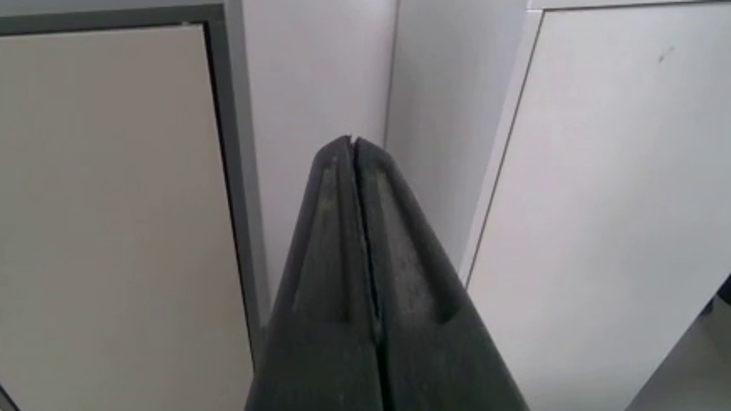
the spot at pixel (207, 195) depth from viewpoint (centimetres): 25.3
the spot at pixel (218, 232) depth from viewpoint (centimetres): 27.2
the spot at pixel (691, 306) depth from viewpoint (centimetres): 38.3
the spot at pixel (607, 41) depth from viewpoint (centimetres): 22.8
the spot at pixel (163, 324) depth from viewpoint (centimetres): 31.6
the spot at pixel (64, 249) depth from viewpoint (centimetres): 26.2
